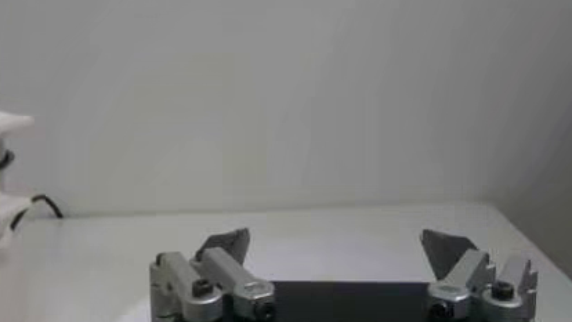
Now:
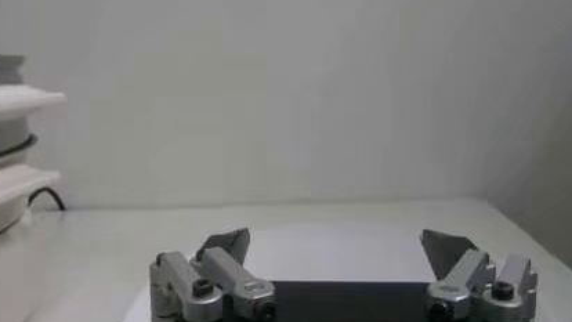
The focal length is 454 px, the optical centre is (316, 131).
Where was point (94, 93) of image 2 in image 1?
[86, 100]
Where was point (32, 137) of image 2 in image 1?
[9, 155]
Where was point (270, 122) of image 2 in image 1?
[264, 126]
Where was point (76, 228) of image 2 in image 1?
[73, 236]
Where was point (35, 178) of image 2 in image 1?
[2, 208]
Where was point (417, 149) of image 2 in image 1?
[418, 151]
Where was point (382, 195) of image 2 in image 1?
[381, 198]
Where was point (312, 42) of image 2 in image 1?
[306, 42]
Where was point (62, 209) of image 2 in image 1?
[60, 217]
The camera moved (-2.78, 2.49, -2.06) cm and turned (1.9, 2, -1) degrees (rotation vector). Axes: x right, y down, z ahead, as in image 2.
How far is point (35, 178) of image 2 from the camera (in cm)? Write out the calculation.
Same point in image 1: (2, 208)
Lens distortion: small
Corrected for the turn = (2, 208) rotated by (-1.9, -2, 1) degrees = (-26, 220)
Shift in x = -26 - 35 = -61 px
Pixels from centre = -26 - 316 = -342 px
Depth = (focal length · move right - pixels from centre · move ahead) / shift = (454 · (-2.78) - (-342) · (-2.06)) / (-61) = (-1262.12 - 704.52) / (-61) = -1966.64 / (-61) = 32.2 cm
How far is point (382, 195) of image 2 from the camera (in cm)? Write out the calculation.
Same point in image 1: (381, 198)
Lens distortion: small
Corrected for the turn = (381, 198) rotated by (-1.9, -2, 1) degrees = (364, 214)
Shift in y = 214 - 195 = 19 px
Pixels from centre = 214 - 131 = 83 px
Depth = (focal length · move down - pixels from centre · move ahead) / shift = (454 · 2.49 - 83 · (-2.06)) / 19 = (1130.46 - (-170.98)) / 19 = 1301.44 / 19 = 68.5 cm
